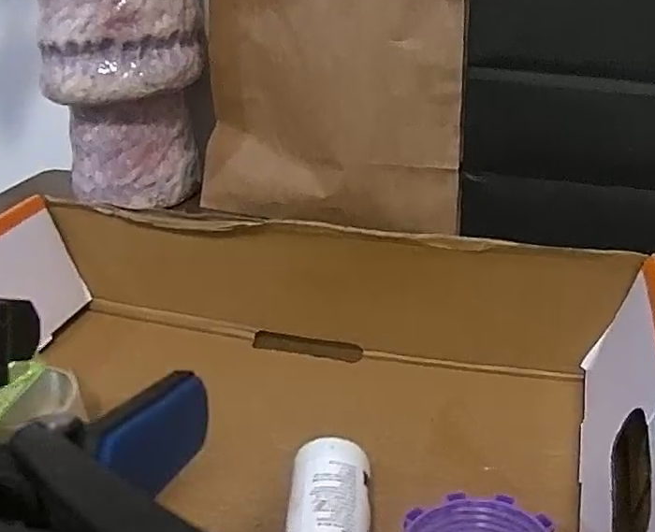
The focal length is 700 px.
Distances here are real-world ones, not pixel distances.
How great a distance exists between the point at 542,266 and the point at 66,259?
26.1 cm

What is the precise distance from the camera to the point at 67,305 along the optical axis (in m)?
0.380

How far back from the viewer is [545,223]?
39.7cm

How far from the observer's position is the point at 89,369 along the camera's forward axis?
0.346m

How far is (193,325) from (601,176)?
244 millimetres

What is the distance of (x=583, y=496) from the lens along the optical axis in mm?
240

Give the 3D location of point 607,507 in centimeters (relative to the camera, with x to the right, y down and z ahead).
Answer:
(9.1, 8.3, 21.1)

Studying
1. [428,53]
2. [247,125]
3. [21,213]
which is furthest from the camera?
[247,125]

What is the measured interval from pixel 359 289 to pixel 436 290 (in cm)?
3.8

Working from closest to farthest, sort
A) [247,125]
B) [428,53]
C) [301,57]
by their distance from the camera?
[428,53]
[301,57]
[247,125]

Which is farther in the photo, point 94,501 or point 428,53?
point 428,53

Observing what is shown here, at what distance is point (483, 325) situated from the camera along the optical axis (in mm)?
318

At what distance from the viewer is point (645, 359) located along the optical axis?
0.234 metres

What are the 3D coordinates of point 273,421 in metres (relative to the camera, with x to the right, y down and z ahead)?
(-0.025, 0.069, 0.307)

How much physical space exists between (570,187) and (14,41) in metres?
0.569

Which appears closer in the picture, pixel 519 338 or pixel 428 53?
pixel 519 338

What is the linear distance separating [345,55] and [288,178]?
9.8cm

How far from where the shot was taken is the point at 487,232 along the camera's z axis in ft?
1.357

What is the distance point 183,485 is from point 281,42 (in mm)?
314

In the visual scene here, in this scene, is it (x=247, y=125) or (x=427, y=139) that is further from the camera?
(x=247, y=125)

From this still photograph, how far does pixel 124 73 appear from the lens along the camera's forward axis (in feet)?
1.536

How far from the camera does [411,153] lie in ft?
1.471

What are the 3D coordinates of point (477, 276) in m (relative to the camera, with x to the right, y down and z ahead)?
(0.067, 0.005, 0.308)
